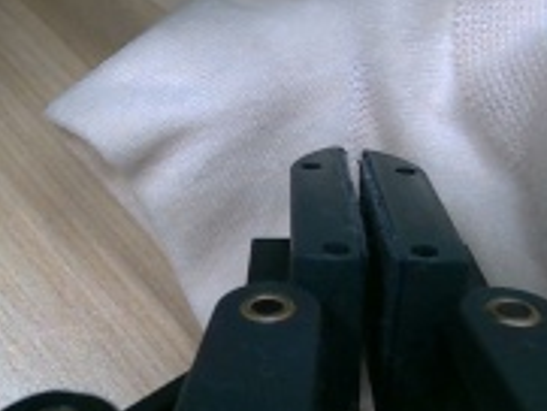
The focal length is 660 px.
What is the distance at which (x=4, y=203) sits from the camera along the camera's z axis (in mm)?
127

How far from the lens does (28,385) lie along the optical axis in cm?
11.1

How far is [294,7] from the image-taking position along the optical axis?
10.1cm

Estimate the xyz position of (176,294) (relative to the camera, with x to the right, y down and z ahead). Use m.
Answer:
(-0.016, 0.015, 0.114)

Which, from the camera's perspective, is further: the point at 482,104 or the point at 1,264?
the point at 1,264

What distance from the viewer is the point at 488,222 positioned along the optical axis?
3.56 inches

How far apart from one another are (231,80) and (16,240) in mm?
54

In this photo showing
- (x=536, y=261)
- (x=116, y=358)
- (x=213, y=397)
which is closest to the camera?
(x=213, y=397)

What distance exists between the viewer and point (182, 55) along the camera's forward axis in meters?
0.103

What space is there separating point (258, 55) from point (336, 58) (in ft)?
0.040

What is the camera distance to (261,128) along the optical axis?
0.329 ft

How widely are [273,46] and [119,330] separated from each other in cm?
5.4

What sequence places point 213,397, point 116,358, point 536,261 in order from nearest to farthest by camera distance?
point 213,397 → point 536,261 → point 116,358

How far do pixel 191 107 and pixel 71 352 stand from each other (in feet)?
0.154

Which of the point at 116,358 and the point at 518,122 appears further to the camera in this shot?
the point at 116,358

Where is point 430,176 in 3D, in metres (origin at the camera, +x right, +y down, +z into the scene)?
(0.023, -0.004, 0.094)

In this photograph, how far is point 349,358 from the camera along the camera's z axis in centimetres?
7.4

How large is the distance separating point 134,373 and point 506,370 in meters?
0.069

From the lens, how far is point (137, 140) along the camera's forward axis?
100 millimetres

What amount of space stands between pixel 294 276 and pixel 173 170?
3.5 cm

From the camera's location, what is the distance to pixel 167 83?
0.333 feet

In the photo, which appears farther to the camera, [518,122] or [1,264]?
[1,264]

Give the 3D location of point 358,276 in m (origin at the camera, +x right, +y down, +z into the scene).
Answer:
(0.009, 0.008, 0.072)
